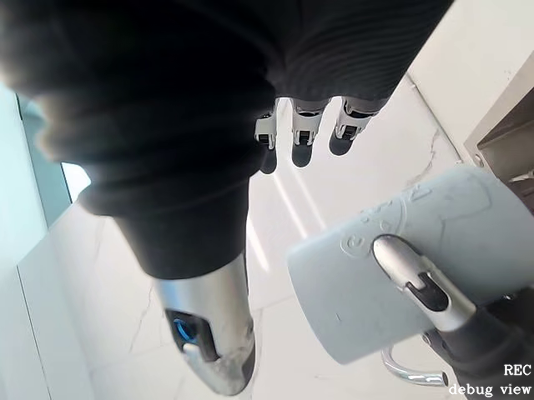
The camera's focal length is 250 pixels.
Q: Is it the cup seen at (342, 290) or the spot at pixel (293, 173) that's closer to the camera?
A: The cup seen at (342, 290)
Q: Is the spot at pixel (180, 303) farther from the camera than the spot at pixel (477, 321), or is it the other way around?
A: The spot at pixel (477, 321)
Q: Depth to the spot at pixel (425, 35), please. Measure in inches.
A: 2.5 inches
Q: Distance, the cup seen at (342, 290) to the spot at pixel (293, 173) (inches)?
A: 22.6 inches
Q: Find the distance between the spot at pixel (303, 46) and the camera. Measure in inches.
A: 2.3 inches
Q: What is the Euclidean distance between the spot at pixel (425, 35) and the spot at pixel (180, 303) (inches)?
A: 3.6 inches
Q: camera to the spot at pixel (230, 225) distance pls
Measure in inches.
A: 2.4 inches
